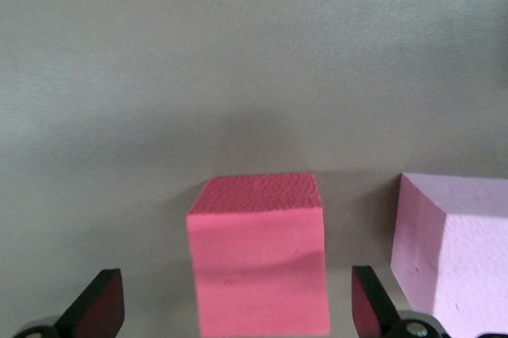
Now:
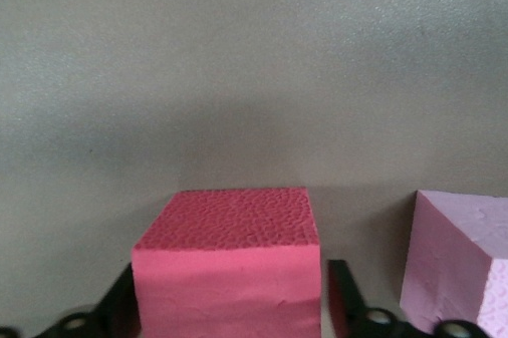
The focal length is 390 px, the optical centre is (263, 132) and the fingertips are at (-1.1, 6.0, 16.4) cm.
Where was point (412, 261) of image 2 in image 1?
[398, 229]
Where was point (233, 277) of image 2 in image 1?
[260, 231]
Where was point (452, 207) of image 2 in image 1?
[426, 183]
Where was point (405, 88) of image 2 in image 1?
[389, 92]
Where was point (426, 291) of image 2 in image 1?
[408, 250]
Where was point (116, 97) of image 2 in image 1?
[163, 104]
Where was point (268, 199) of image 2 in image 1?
[283, 180]
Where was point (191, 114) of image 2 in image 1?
[221, 117]
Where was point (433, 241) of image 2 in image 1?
[412, 210]
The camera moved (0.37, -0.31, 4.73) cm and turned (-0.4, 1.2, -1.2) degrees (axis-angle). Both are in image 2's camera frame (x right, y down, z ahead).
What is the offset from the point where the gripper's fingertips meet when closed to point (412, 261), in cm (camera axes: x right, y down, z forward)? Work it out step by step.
In image 1: (398, 229)
Lens distortion: small
Corrected for the turn = (398, 229) rotated by (0.4, -1.2, 1.2) degrees = (387, 228)
Disparity in y = 228 - 261 = -33 px
Pixels from centre = 228 - 132 = 96 px
Depth = (focal length * move down - pixels from centre * move ahead) / disparity = (390 * (-0.31) - 96 * 4.73) / (-33) = (-120.9 - 454.08) / (-33) = -574.98 / (-33) = 17.4 cm
Right of the camera = (x - centre x) * depth / focal length = (412 - 263) * 17.4 / 390 = 6.6 cm
Down from the camera = (y - centre y) * depth / focal length = (261 - 132) * 17.4 / 390 = 5.8 cm
From the fingertips = (right, down, depth) - fingertips = (6.6, 5.8, 17.4) - (-1.1, 6.0, 16.4) = (7.7, -0.2, 1.0) cm
Between the fingers? no
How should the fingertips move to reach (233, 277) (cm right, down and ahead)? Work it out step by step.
In image 1: (260, 231)
Lens distortion: small
Corrected for the turn = (260, 231) rotated by (0.4, -1.2, 1.2) degrees = (250, 228)
Disparity in y = 228 - 277 = -49 px
Pixels from centre = 228 - 132 = 96 px
Depth = (focal length * move down - pixels from centre * move ahead) / disparity = (390 * (-0.31) - 96 * 4.73) / (-49) = (-120.9 - 454.08) / (-49) = -574.98 / (-49) = 11.7 cm
Right of the camera = (x - centre x) * depth / focal length = (233 - 263) * 11.7 / 390 = -0.9 cm
Down from the camera = (y - centre y) * depth / focal length = (277 - 132) * 11.7 / 390 = 4.3 cm
From the fingertips = (right, down, depth) - fingertips = (-0.9, 4.3, 11.7) - (-1.1, 6.0, 16.4) = (0.2, -1.7, -4.7) cm
Between the fingers? no
